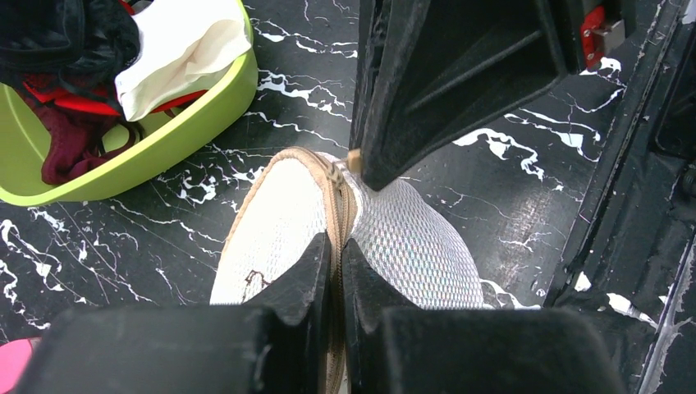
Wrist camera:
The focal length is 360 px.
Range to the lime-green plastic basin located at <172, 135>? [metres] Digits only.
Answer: 0.295
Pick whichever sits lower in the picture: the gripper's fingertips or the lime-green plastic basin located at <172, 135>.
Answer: the gripper's fingertips
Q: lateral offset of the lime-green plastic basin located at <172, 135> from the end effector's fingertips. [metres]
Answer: 0.140 to the left
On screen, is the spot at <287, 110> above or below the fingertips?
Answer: above
